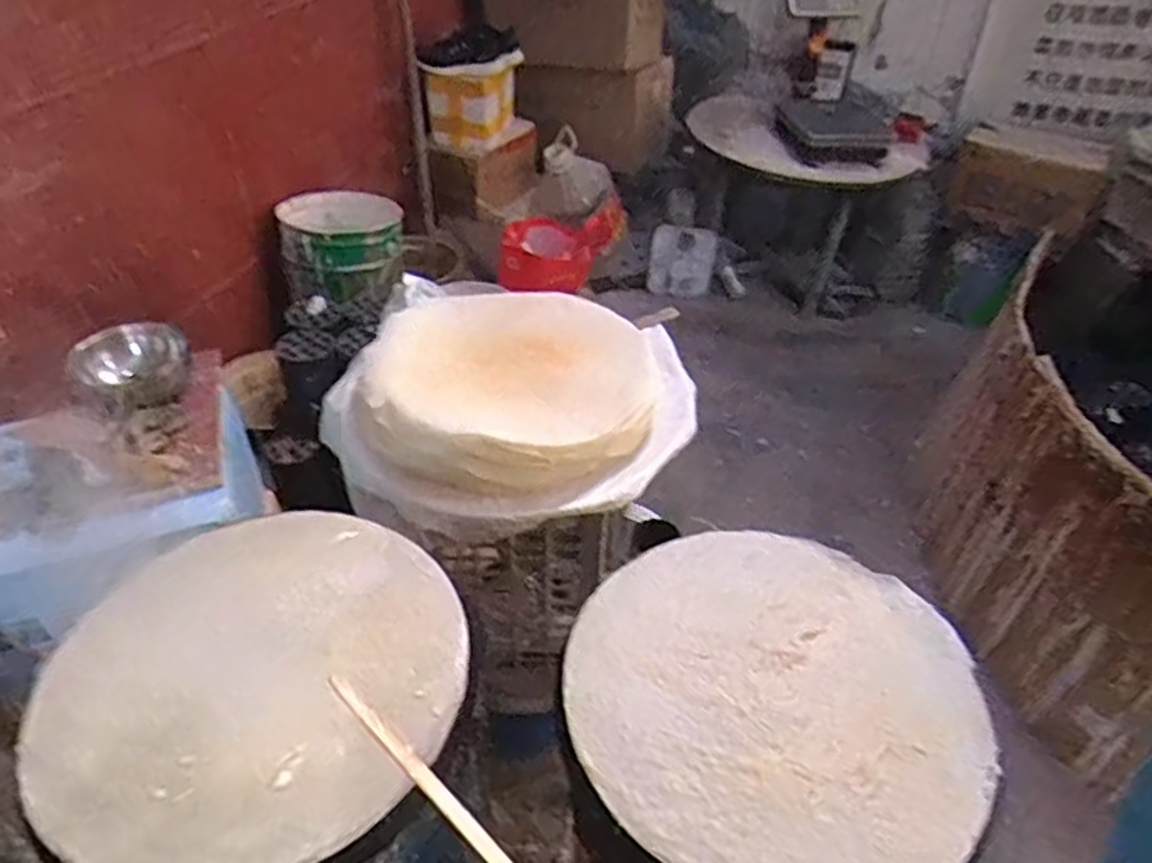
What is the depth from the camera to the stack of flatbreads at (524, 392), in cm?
104.9
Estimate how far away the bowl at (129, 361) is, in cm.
103.0
